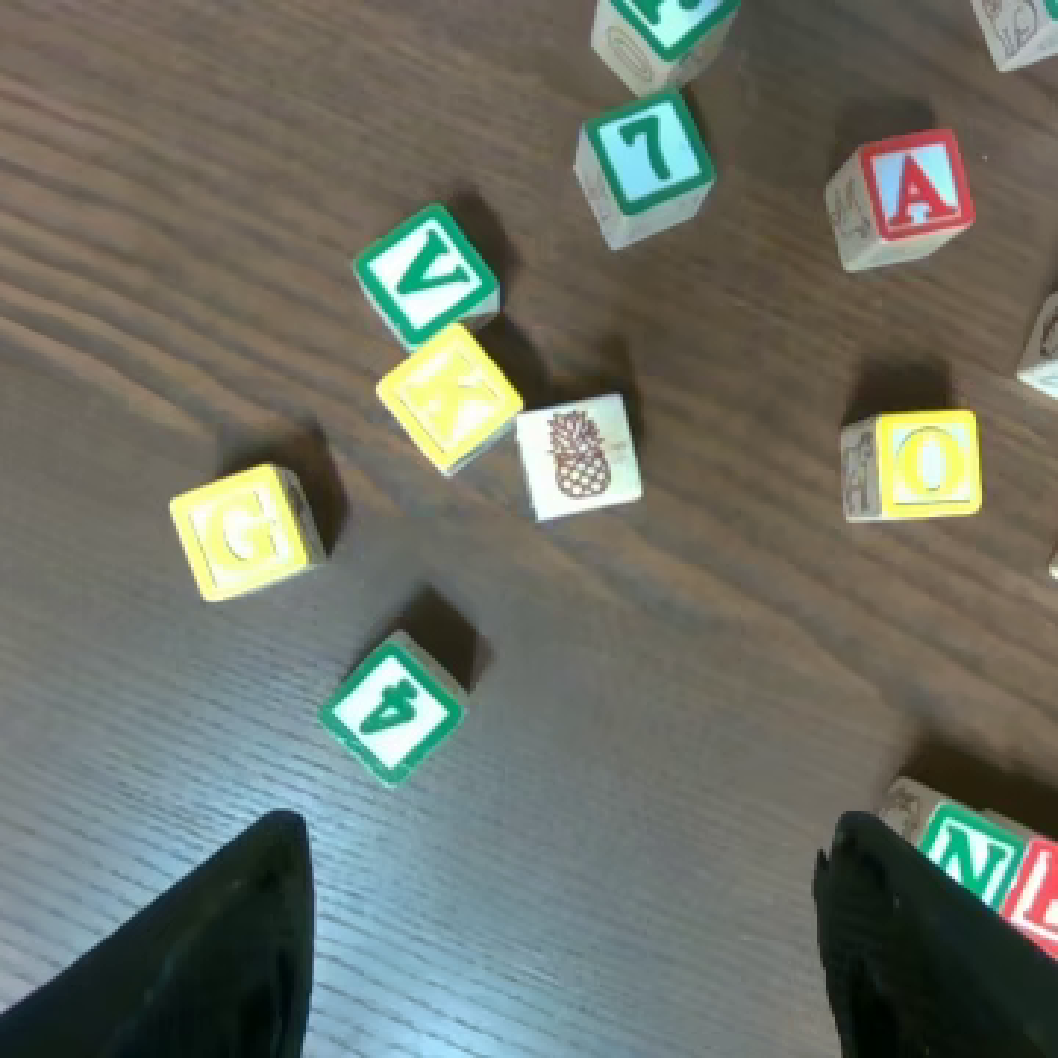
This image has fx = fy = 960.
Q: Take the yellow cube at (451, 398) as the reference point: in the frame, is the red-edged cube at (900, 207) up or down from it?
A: Up
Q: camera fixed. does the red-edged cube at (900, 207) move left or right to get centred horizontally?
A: Left
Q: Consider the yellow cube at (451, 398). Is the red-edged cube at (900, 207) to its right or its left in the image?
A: Right
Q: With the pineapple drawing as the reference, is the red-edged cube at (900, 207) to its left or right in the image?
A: Right
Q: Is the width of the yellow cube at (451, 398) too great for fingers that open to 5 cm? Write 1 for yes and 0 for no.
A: 0
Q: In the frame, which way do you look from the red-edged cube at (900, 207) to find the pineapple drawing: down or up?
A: Down
